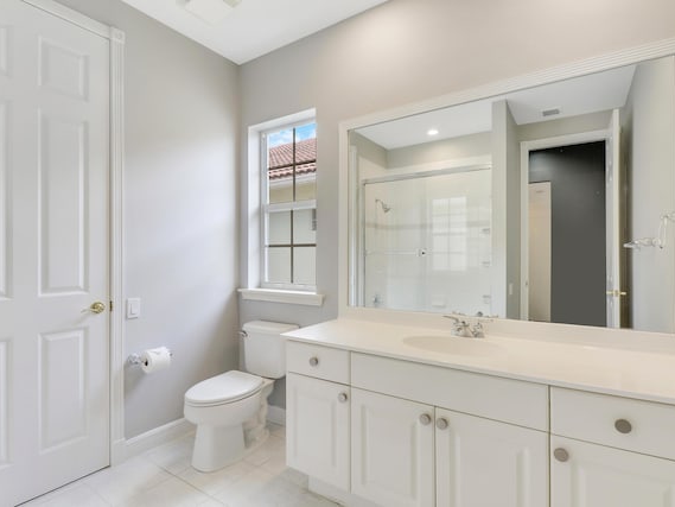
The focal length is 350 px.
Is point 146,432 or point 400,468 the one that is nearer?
point 400,468

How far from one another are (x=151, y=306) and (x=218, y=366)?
72 centimetres

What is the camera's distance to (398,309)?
198cm

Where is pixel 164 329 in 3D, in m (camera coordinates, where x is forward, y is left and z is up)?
(2.24, 1.12, -0.49)

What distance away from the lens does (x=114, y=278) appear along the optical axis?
1.98 meters

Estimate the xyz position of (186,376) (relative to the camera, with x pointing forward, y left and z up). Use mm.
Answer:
(2367, 1032, -847)

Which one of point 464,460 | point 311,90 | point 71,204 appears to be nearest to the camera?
point 464,460

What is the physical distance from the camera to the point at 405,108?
194 centimetres

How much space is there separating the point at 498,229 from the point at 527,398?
0.83 metres

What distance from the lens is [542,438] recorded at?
1.13m

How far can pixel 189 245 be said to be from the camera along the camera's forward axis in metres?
2.37

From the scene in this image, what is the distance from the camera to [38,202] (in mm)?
1709

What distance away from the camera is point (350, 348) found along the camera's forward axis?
1519mm

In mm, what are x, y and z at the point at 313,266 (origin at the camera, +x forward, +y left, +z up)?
(2496, 171, -95)

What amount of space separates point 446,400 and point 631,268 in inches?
37.0

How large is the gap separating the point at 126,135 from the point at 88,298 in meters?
0.96

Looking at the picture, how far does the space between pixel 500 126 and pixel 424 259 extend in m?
0.78

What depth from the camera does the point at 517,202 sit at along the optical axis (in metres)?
1.65

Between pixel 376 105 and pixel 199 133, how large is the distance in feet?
4.14

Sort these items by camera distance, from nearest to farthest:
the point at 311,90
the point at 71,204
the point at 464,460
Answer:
the point at 464,460 < the point at 71,204 < the point at 311,90

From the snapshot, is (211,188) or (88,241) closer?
(88,241)

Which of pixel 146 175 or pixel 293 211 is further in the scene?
pixel 293 211

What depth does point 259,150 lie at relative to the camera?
278 cm
